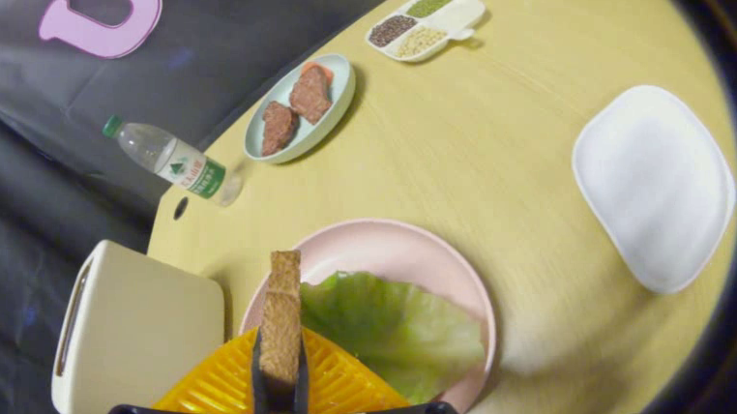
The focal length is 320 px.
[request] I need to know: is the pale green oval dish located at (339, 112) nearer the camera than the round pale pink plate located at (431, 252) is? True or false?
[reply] False.
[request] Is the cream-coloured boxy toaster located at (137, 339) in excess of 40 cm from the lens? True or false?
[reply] False.
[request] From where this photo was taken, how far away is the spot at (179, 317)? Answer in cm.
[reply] 25.3 cm.
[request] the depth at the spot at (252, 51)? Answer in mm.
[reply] 625 mm.
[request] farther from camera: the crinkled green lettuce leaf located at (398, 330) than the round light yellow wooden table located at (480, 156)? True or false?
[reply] False.
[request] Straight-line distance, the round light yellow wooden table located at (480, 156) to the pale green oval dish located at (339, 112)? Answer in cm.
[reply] 19.2 cm.
